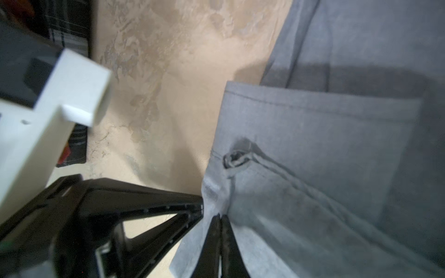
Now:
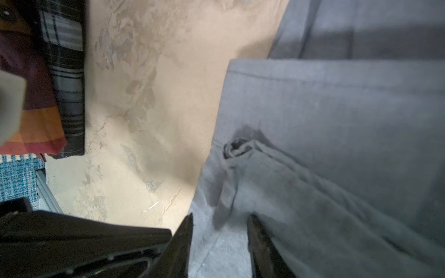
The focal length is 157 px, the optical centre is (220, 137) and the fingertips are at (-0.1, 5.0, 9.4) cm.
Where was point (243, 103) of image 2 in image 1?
[240, 120]
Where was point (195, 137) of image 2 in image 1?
[196, 148]
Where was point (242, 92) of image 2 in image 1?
[238, 111]
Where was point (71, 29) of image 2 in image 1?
[77, 44]
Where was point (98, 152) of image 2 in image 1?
[100, 161]
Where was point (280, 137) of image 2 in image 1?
[272, 150]
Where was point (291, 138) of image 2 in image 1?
[282, 152]
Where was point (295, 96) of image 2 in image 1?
[284, 118]
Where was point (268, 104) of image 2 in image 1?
[261, 122]
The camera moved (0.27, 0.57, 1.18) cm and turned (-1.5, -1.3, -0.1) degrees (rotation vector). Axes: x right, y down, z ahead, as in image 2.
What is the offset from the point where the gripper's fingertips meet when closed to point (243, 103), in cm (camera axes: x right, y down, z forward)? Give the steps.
In image 1: (240, 120)
Lens distortion: small
With the camera's turn undone = (240, 120) rotated by (1.5, 1.3, 0.1) degrees = (244, 116)
Disparity in y = 116 - 103 = 13 px
Pixels from centre = 116 - 137 = -21 px
Depth = (focal length * move down - pixels from centre * move ahead) / disparity = (157 * 0.57 - (-21) * 1.18) / 13 = (89.49 - (-24.78)) / 13 = 114.27 / 13 = 8.8 cm
Right of the camera = (x - centre x) * depth / focal length = (243 - 220) * 8.8 / 157 = 1.3 cm
Down from the camera = (y - centre y) * depth / focal length = (103 - 137) * 8.8 / 157 = -1.9 cm
Offset = (right, down, depth) - fingertips = (1.3, -1.9, 8.8) - (-0.1, 5.0, 9.4) = (1.4, -6.9, -0.6) cm
Would closing now pinch that exact spot? no
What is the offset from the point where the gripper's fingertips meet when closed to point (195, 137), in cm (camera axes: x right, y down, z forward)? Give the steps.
In image 1: (196, 148)
Lens distortion: small
With the camera's turn undone = (196, 148) rotated by (1.5, 1.3, 0.1) degrees = (200, 144)
Disparity in y = 144 - 137 = 7 px, too small to triangulate
Depth ~ 12.7 cm
Right of the camera = (x - centre x) * depth / focal length = (195 - 220) * 12.7 / 157 = -2.0 cm
Down from the camera = (y - centre y) * depth / focal length = (137 - 137) * 12.7 / 157 = 0.0 cm
Offset = (right, down, depth) - fingertips = (-2.0, 0.0, 12.7) - (-0.1, 5.0, 9.4) = (-1.9, -5.0, 3.3) cm
Would closing now pinch that exact spot? no
